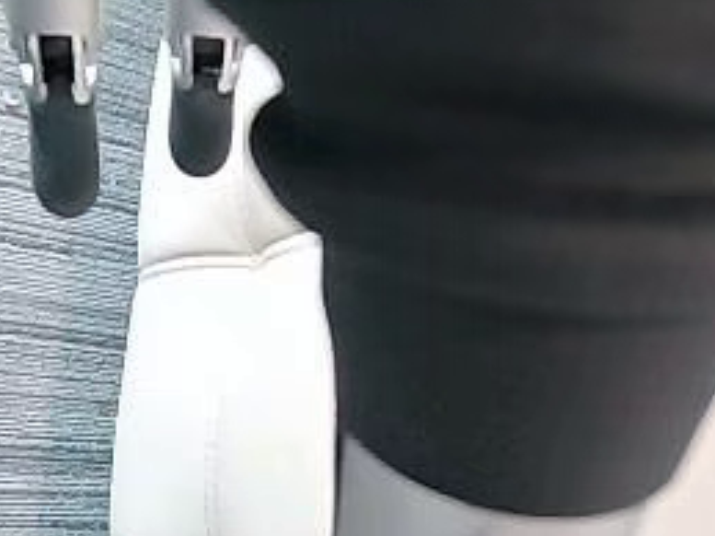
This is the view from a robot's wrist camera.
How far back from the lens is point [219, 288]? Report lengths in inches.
The depth is 19.8 inches.
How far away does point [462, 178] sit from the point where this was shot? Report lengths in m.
The depth is 0.058 metres.
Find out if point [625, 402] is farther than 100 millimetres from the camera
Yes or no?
no
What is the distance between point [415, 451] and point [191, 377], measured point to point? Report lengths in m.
Close to 0.459 metres.
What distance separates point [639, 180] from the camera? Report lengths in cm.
Roughly 5.9 centimetres from the viewpoint.
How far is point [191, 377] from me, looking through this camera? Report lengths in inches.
I'd estimate 20.0 inches.
